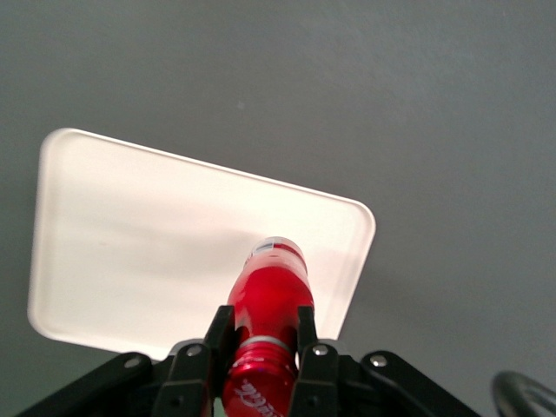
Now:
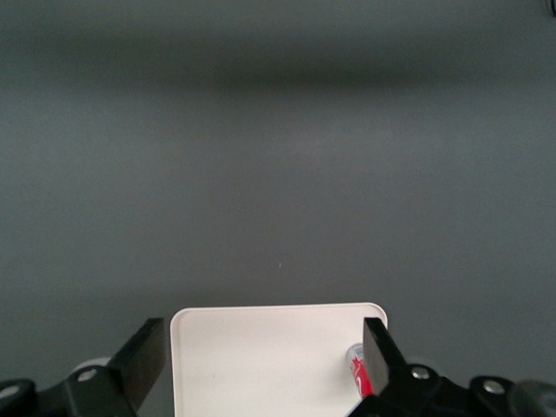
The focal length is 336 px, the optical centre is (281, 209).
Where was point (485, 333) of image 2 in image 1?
[507, 292]
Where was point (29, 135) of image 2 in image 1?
out of view
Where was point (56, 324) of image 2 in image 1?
out of view
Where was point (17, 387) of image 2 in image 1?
on the gripper
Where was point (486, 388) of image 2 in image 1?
on the gripper
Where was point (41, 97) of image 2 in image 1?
out of view
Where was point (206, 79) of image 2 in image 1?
out of view
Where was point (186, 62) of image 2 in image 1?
out of view
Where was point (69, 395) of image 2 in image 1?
on the gripper
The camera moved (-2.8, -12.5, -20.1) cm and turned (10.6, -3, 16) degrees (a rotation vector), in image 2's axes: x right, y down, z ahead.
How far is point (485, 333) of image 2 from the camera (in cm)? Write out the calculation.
Match in image 1: (507, 292)
Lens distortion: small
Corrected for the turn = (507, 292) rotated by (-10.6, 3, -16) degrees = (570, 290)
Disparity in x = 570 - 485 = 85 px
Pixels from centre = 570 - 281 = 289 px
Depth = (focal length * move right - pixels from centre * move ahead) / disparity = (336 * (-2.8) - 289 * (-20.1)) / 85 = (-940.8 - (-5808.9)) / 85 = 4868.1 / 85 = 57.3 cm
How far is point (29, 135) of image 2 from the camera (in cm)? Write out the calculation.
Match in image 1: out of view, so can't triangulate
Estimated depth ~ 52.1 cm
